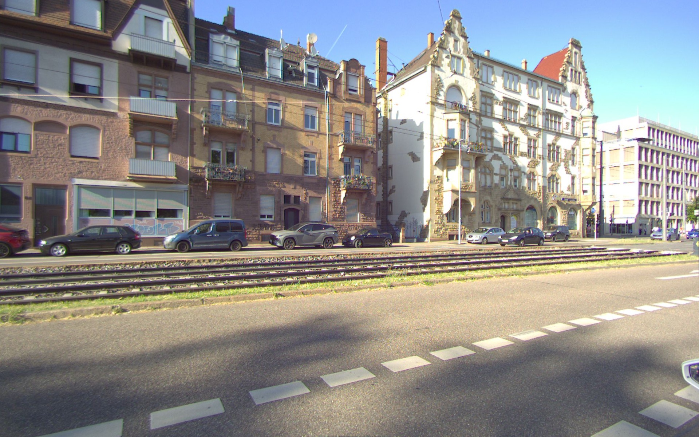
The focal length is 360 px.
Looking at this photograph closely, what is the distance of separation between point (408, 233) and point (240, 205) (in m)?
17.5

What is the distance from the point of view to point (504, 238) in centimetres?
2701

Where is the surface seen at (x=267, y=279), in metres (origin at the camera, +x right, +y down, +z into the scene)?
(-2.37, 1.56, 9.99)

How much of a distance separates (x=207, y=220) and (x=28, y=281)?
36.1ft

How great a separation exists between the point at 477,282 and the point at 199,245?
15.8 meters

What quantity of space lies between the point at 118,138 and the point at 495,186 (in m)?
34.2

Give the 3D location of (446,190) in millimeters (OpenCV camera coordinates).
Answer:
(8915, -2760, 33748)

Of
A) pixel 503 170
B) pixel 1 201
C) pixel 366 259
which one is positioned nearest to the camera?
pixel 366 259

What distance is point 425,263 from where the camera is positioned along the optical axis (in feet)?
44.0

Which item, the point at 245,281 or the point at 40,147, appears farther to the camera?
the point at 40,147

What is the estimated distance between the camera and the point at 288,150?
2710 cm

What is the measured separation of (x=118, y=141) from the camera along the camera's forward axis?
71.1 ft

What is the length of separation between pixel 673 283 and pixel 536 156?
1472 inches

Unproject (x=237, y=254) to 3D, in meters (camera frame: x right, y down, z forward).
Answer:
(-5.12, 1.42, 15.99)

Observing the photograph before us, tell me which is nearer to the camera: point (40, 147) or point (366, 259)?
point (366, 259)

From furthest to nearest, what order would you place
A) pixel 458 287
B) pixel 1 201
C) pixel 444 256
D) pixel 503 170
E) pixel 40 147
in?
pixel 503 170 → pixel 1 201 → pixel 40 147 → pixel 444 256 → pixel 458 287

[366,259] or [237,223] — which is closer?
[366,259]

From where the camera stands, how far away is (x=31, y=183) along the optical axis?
19.7 metres

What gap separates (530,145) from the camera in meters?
42.3

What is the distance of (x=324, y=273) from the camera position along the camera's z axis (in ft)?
36.2

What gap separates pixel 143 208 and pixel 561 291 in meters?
22.9

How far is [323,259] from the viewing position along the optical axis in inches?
583

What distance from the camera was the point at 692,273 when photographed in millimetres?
10639
